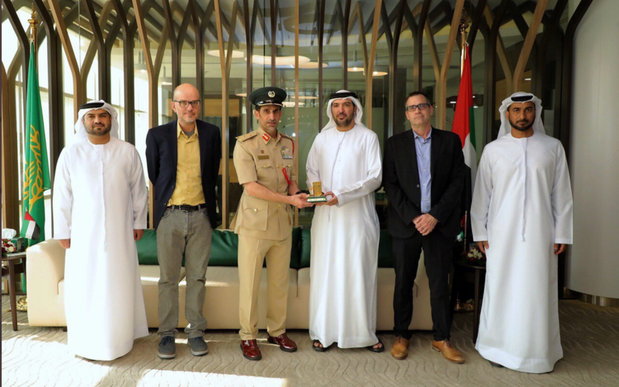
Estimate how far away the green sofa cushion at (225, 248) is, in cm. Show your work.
Edges: (223, 230), (223, 266)
True span ~ 35.6 cm
Span in pixels = 266 - 230 = 36 px
Focal length ~ 500 px
Distance from the camera = focal length * true span / span in pixels = 500 * 35.6 / 36 = 494.4 cm
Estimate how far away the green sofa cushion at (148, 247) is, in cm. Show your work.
Edges: (146, 229), (148, 265)
True span ~ 35.2 cm
Span in pixels = sqrt((148 - 146)**2 + (265 - 229)**2) = 36 px
Distance from the camera = focal length * true span / span in pixels = 500 * 35.2 / 36 = 488.9 cm
